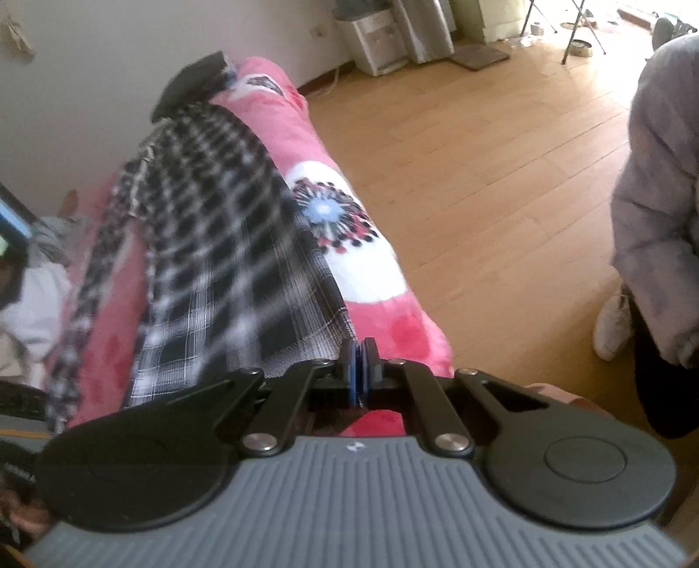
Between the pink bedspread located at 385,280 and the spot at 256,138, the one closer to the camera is the pink bedspread located at 385,280.
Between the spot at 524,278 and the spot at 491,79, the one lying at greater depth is the spot at 491,79.
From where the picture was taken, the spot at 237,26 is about 1286 mm away.
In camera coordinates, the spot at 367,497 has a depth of 45 mm.
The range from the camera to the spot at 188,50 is 1281 mm.
